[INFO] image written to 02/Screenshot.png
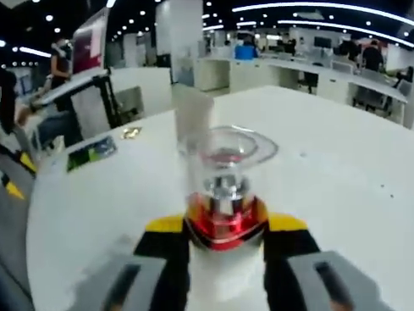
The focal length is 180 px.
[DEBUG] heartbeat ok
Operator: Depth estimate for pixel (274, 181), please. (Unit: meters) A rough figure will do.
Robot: 0.29
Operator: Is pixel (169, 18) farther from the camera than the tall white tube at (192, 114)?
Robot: Yes
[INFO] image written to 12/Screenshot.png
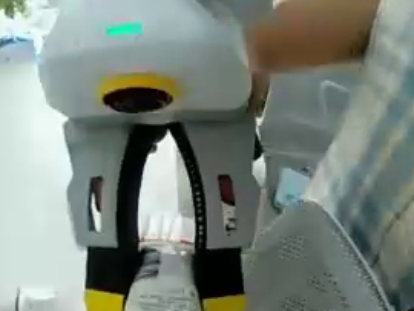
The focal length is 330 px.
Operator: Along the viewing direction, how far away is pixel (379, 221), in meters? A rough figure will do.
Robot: 0.19
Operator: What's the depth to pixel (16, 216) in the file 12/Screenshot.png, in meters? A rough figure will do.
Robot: 0.35
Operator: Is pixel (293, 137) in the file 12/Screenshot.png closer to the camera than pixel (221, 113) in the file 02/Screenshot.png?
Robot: No
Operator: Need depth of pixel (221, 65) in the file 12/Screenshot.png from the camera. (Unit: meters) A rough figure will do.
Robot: 0.10
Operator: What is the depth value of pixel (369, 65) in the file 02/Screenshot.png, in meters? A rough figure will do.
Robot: 1.86
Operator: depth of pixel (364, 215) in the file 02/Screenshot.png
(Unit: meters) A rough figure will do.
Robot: 0.19
